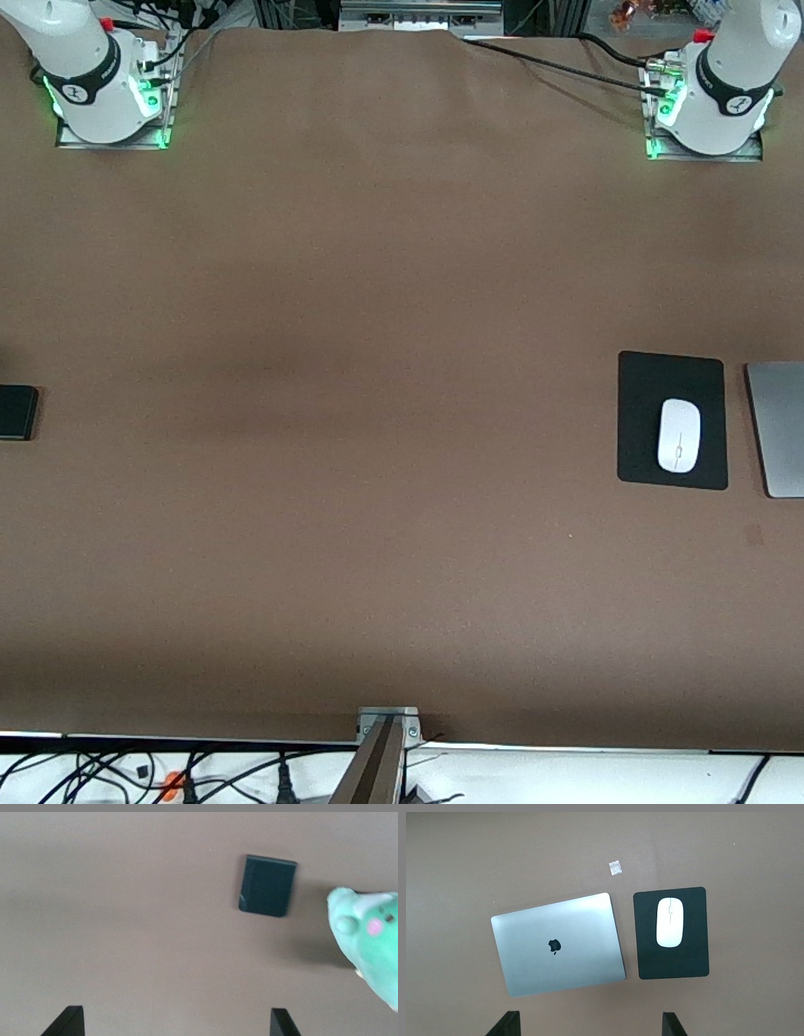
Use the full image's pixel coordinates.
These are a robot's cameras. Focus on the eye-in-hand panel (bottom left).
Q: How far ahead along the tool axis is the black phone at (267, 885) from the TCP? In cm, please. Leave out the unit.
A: 30.7
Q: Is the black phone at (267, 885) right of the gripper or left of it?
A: right
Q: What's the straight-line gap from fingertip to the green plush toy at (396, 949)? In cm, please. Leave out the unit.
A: 23.7
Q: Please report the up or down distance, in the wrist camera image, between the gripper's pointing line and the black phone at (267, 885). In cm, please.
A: up by 4.6
